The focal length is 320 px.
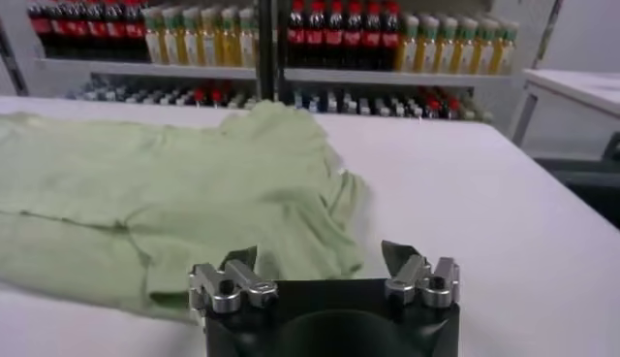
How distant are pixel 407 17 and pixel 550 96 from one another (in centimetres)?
57.0

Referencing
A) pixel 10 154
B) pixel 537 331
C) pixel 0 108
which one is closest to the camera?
pixel 537 331

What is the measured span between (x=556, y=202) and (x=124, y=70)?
144.8 centimetres

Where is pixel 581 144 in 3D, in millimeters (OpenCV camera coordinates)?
(1741, -248, 2065)

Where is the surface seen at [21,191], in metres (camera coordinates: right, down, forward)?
(-0.319, 0.010, 0.348)

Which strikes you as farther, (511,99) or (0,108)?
(511,99)

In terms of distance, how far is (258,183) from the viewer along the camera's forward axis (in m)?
0.375

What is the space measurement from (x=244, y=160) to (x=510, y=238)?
1.048 ft

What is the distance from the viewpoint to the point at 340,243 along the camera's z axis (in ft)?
0.927

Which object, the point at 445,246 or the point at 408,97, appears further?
the point at 408,97

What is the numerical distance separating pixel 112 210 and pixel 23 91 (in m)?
1.399

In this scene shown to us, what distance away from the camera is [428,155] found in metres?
0.465

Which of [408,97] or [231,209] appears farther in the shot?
[408,97]

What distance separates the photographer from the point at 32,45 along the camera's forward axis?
4.282 feet

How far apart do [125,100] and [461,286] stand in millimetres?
1515

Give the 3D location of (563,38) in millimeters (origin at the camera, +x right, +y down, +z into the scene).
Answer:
(1305, -751, 1662)

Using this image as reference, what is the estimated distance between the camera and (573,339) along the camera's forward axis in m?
0.225

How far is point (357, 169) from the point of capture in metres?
0.422

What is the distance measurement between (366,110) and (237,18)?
0.617 m

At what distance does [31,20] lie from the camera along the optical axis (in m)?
1.213

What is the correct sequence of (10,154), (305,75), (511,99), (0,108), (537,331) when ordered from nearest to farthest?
(537,331) < (10,154) < (0,108) < (305,75) < (511,99)

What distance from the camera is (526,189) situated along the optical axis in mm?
395

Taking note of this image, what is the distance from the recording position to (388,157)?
454 mm
